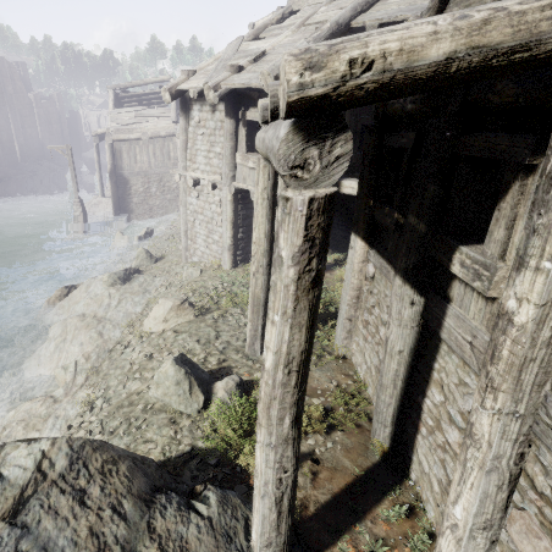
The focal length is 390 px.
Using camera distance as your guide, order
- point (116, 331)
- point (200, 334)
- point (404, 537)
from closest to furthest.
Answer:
1. point (404, 537)
2. point (200, 334)
3. point (116, 331)

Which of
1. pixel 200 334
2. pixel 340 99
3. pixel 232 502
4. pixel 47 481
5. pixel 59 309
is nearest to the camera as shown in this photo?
pixel 340 99

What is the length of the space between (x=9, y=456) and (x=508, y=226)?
5408 millimetres

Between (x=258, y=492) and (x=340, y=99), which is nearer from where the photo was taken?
(x=340, y=99)

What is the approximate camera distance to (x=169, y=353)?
875 centimetres

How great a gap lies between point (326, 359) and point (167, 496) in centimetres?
481

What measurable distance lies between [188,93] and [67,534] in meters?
13.0

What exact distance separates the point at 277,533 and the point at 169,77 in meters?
31.7

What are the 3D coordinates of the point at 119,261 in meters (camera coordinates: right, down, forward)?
(-7.72, -0.70, 18.48)

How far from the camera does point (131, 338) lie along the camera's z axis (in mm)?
10304

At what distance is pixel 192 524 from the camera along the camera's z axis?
409cm

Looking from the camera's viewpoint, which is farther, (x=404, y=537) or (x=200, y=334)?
(x=200, y=334)

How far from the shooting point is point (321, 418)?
6.73 metres

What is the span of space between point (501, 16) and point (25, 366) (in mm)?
12362

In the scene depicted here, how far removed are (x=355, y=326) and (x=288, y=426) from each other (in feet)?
16.7

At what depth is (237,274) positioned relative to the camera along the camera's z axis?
1313 centimetres

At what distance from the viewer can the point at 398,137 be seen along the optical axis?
6.20 metres

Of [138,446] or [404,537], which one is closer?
[404,537]

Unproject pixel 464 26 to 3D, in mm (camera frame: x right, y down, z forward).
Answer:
(1158, -1553, 2533)

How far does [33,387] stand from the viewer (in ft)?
31.0

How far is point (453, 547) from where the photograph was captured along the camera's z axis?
409 cm

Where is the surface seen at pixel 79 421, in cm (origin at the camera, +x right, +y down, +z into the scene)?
(-397, 294, 757)

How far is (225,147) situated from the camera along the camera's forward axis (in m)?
12.2
